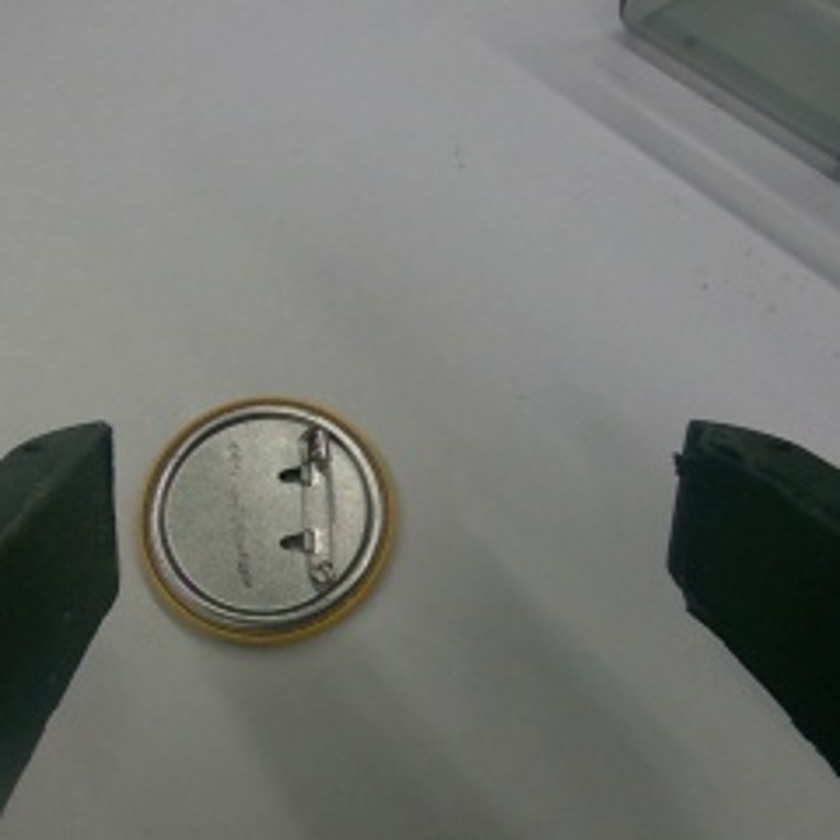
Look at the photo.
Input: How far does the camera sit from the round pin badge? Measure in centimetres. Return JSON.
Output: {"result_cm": 13.2}
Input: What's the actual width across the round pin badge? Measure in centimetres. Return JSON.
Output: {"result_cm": 4.3}
